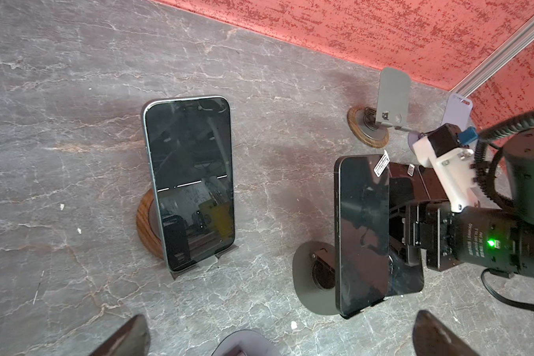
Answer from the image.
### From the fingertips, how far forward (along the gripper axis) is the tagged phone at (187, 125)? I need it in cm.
14.4 centimetres in the pointing direction.

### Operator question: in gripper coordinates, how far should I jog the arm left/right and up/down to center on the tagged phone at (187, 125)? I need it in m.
It's 0.071 metres to the left and 0.026 metres up.

